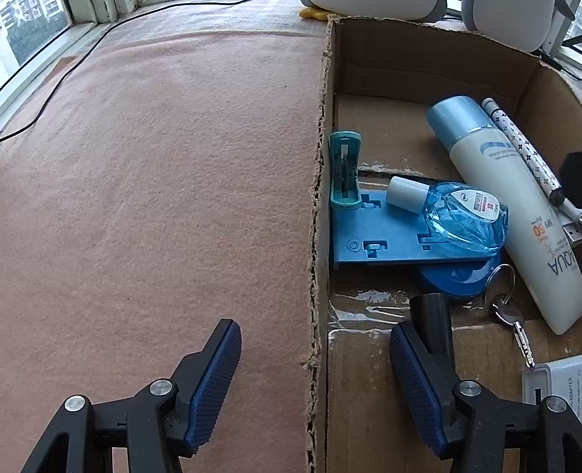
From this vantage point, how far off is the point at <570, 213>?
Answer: 0.125 metres
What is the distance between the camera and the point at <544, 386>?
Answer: 0.088 metres
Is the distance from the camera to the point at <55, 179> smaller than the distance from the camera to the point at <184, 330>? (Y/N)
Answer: N
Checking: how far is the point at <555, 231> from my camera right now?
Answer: 0.116 metres
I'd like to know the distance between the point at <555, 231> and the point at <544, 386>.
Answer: 0.077 metres
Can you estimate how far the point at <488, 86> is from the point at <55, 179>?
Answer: 0.334 metres
